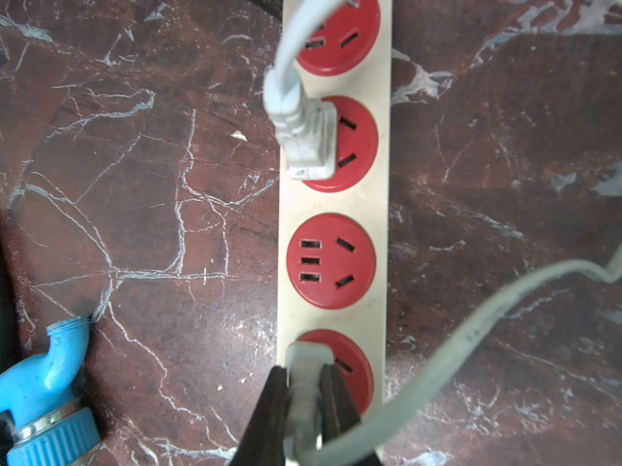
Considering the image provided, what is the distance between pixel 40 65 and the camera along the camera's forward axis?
0.181m

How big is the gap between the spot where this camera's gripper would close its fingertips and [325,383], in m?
0.014

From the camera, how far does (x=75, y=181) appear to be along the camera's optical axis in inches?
6.88

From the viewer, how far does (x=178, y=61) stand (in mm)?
157

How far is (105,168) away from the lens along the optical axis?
169 mm

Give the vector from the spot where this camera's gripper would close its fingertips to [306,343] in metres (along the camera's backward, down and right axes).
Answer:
(-0.009, -0.008, 0.000)

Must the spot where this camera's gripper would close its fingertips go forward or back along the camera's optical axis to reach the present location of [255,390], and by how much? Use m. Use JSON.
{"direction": "forward", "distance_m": 0.053}

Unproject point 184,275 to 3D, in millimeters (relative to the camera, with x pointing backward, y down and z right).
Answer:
(-158, 24, -78)

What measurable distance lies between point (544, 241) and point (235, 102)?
0.550ft

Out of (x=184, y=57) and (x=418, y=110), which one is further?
(x=184, y=57)

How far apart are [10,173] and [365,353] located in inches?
10.77

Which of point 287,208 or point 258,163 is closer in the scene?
point 287,208

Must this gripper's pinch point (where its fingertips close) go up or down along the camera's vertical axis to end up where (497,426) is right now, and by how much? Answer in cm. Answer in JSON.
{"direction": "down", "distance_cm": 3.4}

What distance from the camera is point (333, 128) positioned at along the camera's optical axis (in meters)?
0.099

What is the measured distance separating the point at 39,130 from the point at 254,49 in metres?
0.170

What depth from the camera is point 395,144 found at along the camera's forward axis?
0.132m

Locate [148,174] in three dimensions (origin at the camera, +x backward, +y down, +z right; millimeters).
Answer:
(-162, -34, -103)

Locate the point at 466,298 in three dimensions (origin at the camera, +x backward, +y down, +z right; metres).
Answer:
(-0.126, 0.029, 0.073)

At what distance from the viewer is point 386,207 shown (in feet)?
0.353

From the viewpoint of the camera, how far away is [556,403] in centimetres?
11.9

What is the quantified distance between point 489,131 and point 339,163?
0.075 m

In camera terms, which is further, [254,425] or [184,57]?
[184,57]

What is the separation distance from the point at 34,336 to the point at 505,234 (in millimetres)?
304

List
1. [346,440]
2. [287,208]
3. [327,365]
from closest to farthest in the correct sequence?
[346,440], [327,365], [287,208]

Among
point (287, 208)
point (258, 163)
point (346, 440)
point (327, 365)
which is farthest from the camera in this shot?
point (258, 163)

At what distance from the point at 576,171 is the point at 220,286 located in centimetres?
18.1

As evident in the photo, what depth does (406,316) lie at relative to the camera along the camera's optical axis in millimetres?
132
